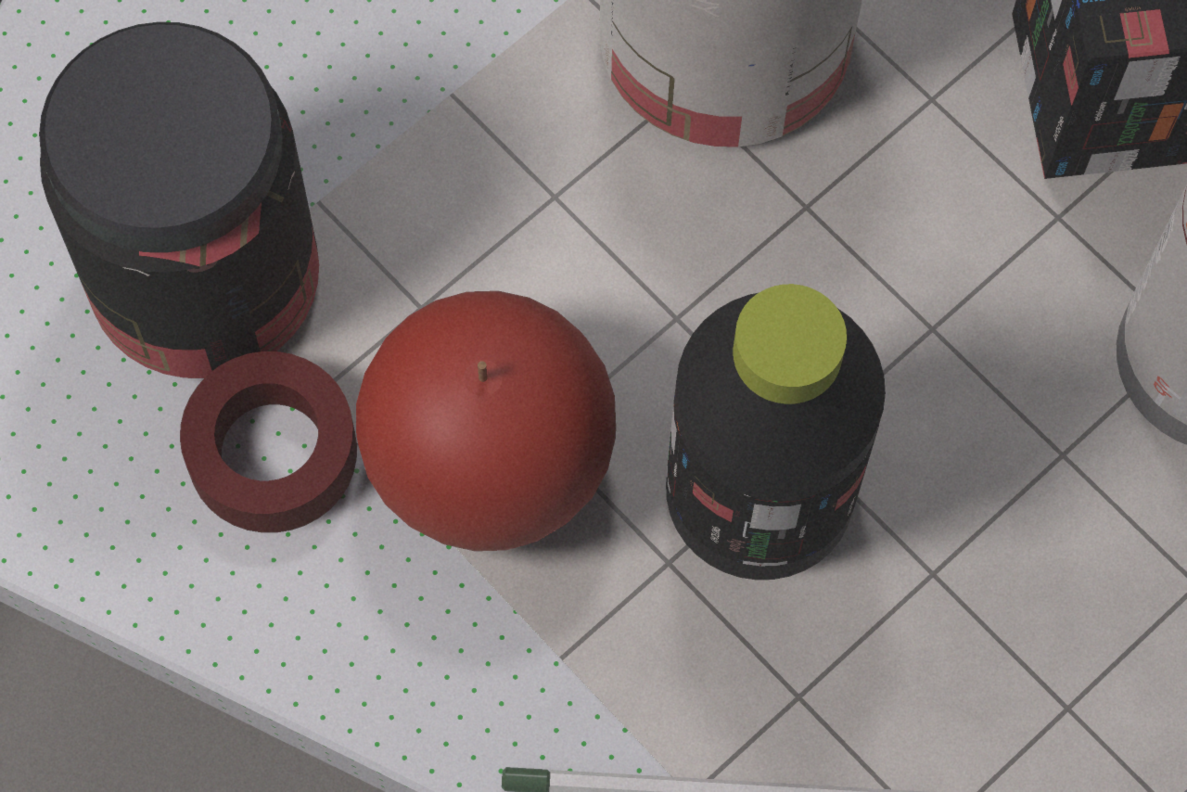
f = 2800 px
Input: Please report the distance between the lens and the bottle seen at (x=772, y=431).
Options: 64 inches | 30 inches | 14 inches
Output: 30 inches
Input: I'd like to know the distance between the bottle seen at (x=772, y=431) and the jar seen at (x=179, y=197).
Options: 7 inches | 33 inches | 20 inches | 12 inches
Output: 7 inches
Input: What distance separates the jar seen at (x=179, y=197) from the camera?
Options: 31 inches | 64 inches
Output: 31 inches
Input: I'd like the distance from the camera to the spot at (x=690, y=396).
Options: 31 inches | 20 inches
Output: 31 inches
Input: Estimate, in the real 3D scene, the distance from the spot at (x=105, y=760) to the spot at (x=860, y=216).
Options: 36 inches | 286 inches | 143 inches | 71 inches
Output: 36 inches
Input: Camera distance of the spot at (x=79, y=178)?
Options: 200 inches | 58 inches | 31 inches | 108 inches
Output: 31 inches
